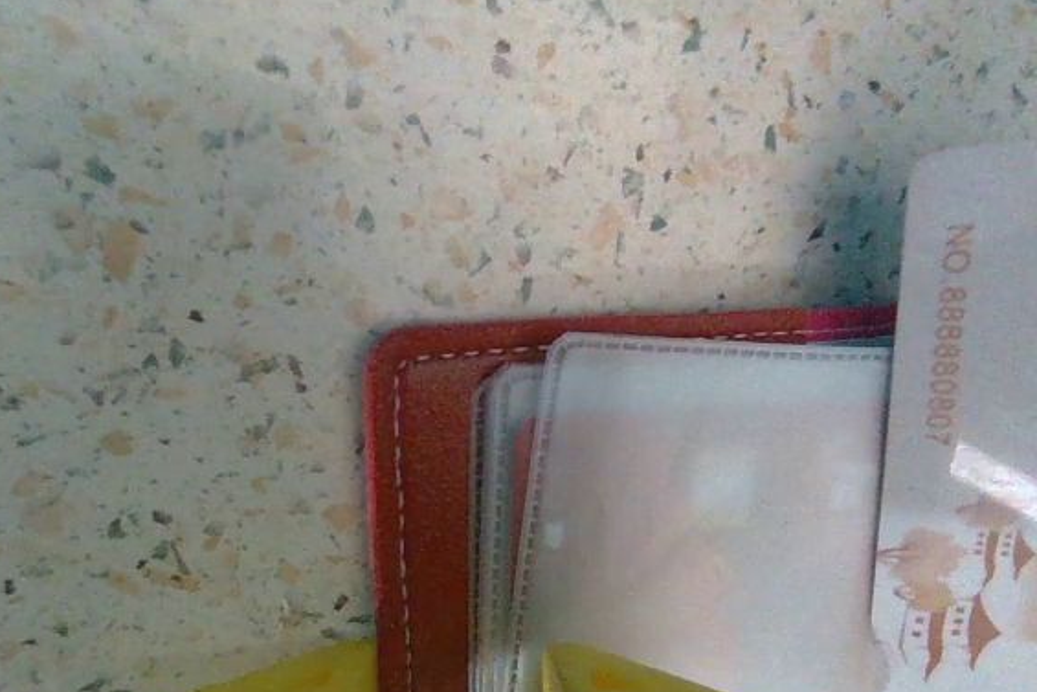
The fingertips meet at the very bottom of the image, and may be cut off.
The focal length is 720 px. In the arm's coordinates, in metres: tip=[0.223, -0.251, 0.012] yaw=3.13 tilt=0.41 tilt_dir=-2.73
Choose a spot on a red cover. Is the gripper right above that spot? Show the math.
Red cover: pixel (426, 371)
Spot straight below the gripper: (459, 680)
Offset right in the picture ≈ -0.003 m
Offset up in the picture ≈ 0.041 m
Picture right, in the arm's axes = (cos(yaw), sin(yaw)) = (cos(3.13), sin(3.13)) = (-1.000, 0.012)
Picture up, in the arm's axes = (-sin(yaw), cos(yaw)) = (-0.012, -1.000)
Move = offset right × picture right + offset up × picture up = -0.003 × (-1.000, 0.012) + 0.041 × (-0.012, -1.000) = (0.003, -0.041) m
New position = tip + move = (0.223, -0.251) + (0.003, -0.041) = (0.226, -0.292) m
Distance to move = √(0.003² + (-0.041)²) = 0.041 m
Lined up (within 0.02 m)? 0.041 ≥ 0.02, so no
